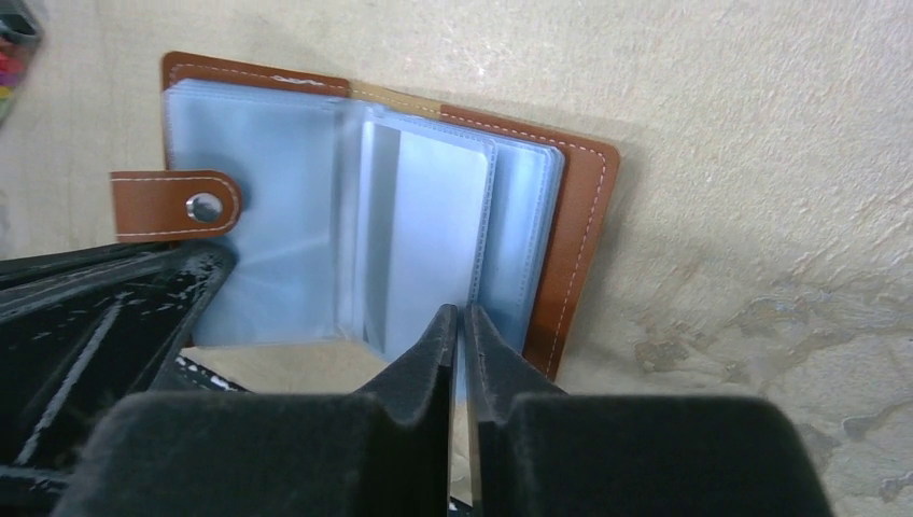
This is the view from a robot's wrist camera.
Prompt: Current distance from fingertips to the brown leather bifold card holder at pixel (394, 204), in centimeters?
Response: 4.3 centimeters

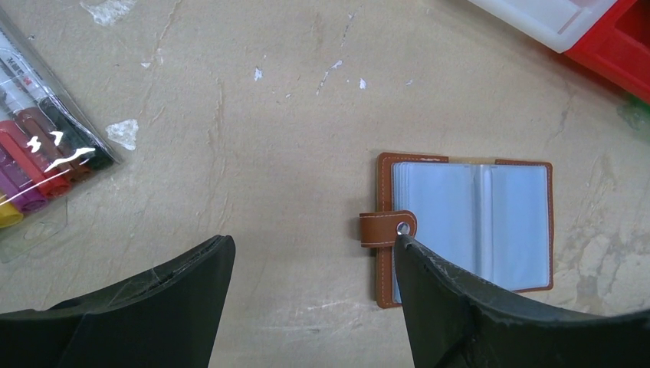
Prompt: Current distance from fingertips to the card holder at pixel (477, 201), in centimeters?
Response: 14.6 centimeters

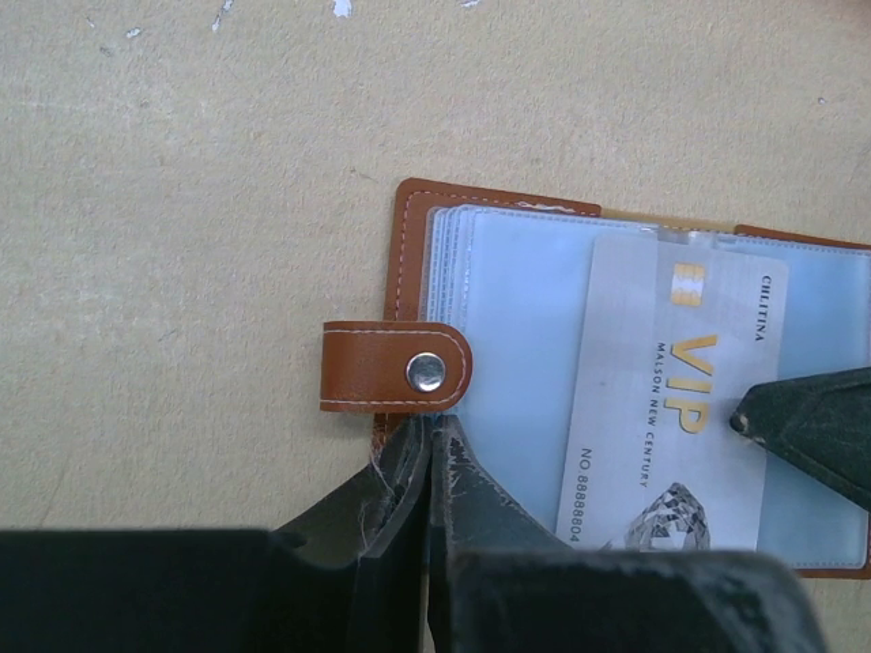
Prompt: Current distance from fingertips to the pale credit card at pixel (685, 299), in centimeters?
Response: 7.8 centimeters

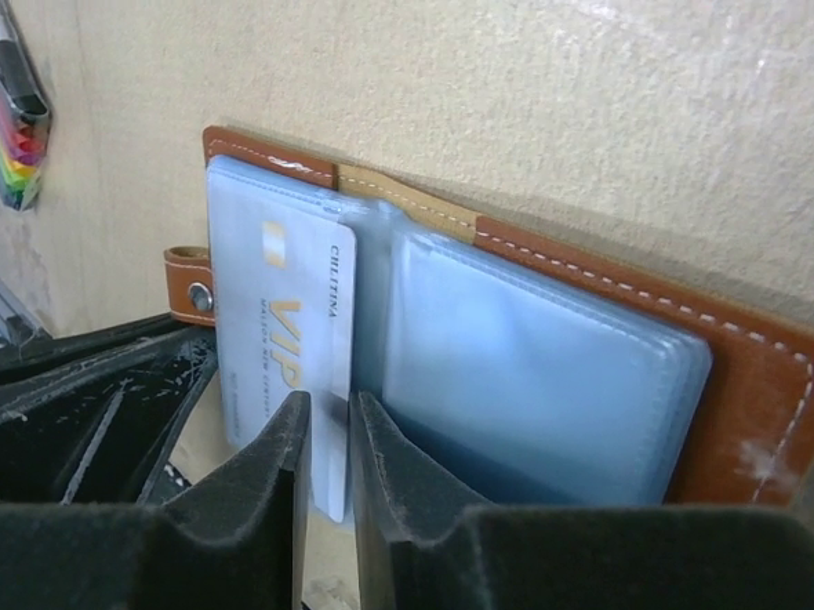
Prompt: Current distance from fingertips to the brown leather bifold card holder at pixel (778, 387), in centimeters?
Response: 9.3 centimeters

